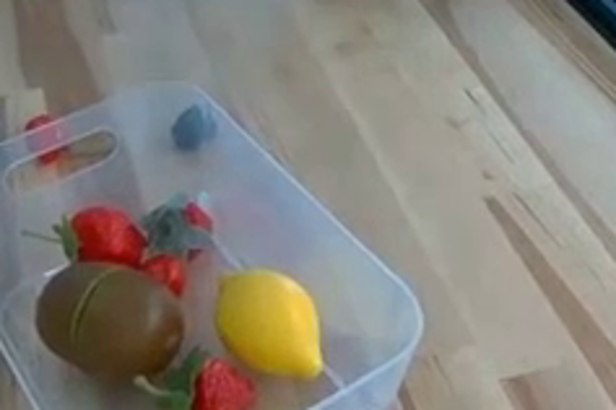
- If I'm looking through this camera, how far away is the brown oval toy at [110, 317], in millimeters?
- Estimated at 355 millimeters.
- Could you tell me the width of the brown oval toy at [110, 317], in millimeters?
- That'd be about 63 millimeters.
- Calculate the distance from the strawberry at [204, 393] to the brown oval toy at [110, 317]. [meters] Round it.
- They're about 0.05 meters apart.
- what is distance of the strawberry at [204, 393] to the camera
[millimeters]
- Roughly 340 millimeters.
